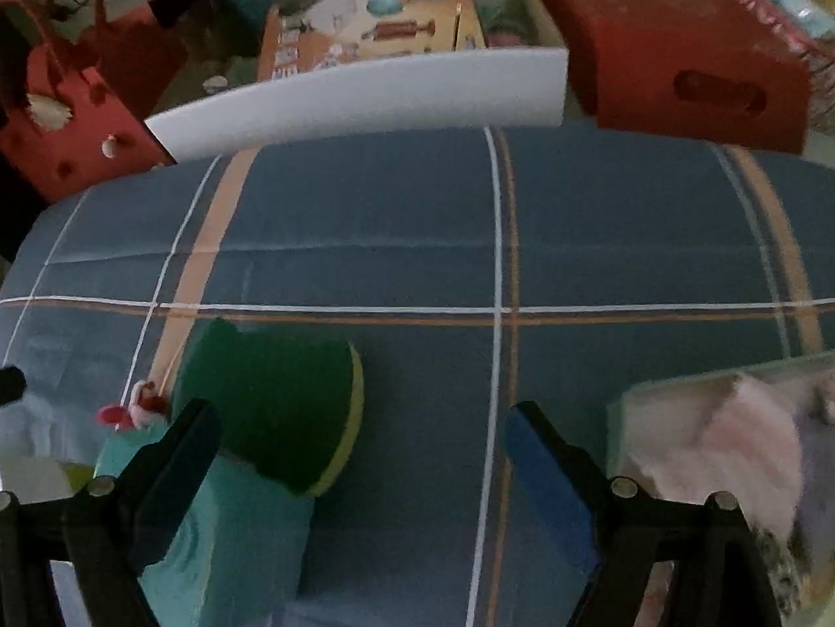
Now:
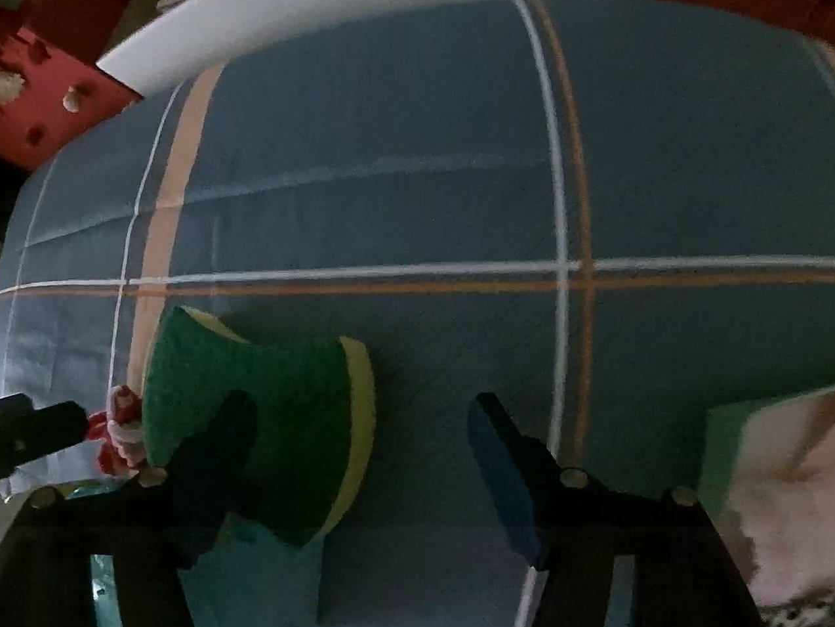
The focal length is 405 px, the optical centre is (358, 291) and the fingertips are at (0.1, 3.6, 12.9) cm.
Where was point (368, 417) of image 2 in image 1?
[359, 407]
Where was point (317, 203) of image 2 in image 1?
[330, 261]
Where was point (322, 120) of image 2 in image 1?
[337, 204]
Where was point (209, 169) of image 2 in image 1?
[244, 227]
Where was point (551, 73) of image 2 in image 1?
[502, 184]
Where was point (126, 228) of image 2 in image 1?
[162, 263]
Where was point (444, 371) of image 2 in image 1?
[412, 379]
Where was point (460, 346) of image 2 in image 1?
[425, 362]
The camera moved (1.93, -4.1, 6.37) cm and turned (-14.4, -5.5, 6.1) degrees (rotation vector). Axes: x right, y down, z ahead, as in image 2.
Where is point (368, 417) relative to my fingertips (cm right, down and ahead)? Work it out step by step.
In image 1: (359, 407)
Lens distortion: small
Without the rotation = (359, 407) rotated by (14.4, 5.5, -6.1) degrees = (404, 300)
Shift in y = 300 - 417 = -117 px
Pixels from centre = 300 - 291 = 9 px
Depth = (focal length × move down - pixels from centre × move ahead) / shift = (405 × (-4.1) - 9 × 6.37) / (-117) = (-1660.5 - 57.33) / (-117) = -1717.83 / (-117) = 14.7 cm
Right of the camera = (x - centre x) × depth / focal length = (368 - 358) × 14.7 / 405 = 0.4 cm
Down from the camera = (y - centre y) × depth / focal length = (417 - 291) × 14.7 / 405 = 4.6 cm
From the fingertips = (right, down, depth) - fingertips = (0.4, 4.6, 14.7) - (0.1, 3.6, 12.9) = (0.3, 1.0, 1.8) cm
Between the fingers? maybe
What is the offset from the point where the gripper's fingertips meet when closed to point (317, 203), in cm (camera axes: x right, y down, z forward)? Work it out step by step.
In image 1: (330, 261)
Lens distortion: small
Without the rotation = (330, 261) rotated by (14.4, 5.5, -6.1) degrees = (360, 156)
Shift in y = 156 - 203 = -47 px
Pixels from centre = 156 - 291 = -135 px
Depth = (focal length × move down - pixels from centre × move ahead) / shift = (405 × (-4.1) - (-135) × 6.37) / (-47) = (-1660.5 - (-859.95)) / (-47) = -800.55 / (-47) = 17.0 cm
Right of the camera = (x - centre x) × depth / focal length = (317 - 358) × 17.0 / 405 = -1.7 cm
Down from the camera = (y - centre y) × depth / focal length = (203 - 291) × 17.0 / 405 = -3.7 cm
From the fingertips = (right, down, depth) - fingertips = (-1.7, -3.7, 17.0) - (0.1, 3.6, 12.9) = (-1.8, -7.3, 4.1) cm
Between the fingers? no
